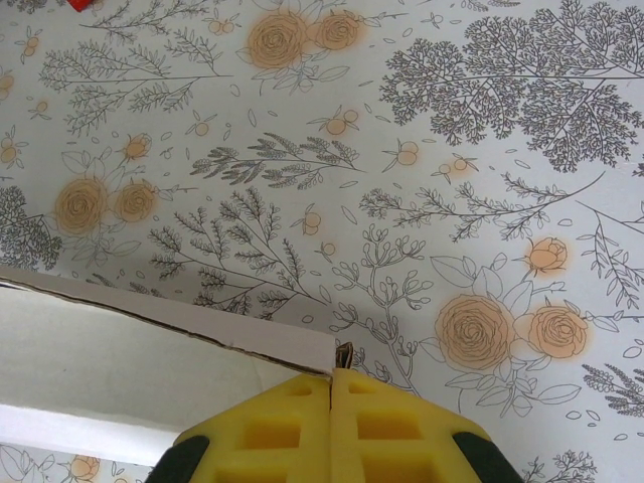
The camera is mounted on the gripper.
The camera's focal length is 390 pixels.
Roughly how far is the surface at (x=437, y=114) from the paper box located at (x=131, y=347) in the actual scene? 20 cm
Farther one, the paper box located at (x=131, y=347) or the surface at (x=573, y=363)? the surface at (x=573, y=363)
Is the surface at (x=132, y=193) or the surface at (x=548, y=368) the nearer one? the surface at (x=548, y=368)
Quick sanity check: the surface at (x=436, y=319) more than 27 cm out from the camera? no
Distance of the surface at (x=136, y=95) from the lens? 27 cm
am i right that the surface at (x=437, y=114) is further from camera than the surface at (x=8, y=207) no
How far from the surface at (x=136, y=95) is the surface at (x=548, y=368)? 31 cm
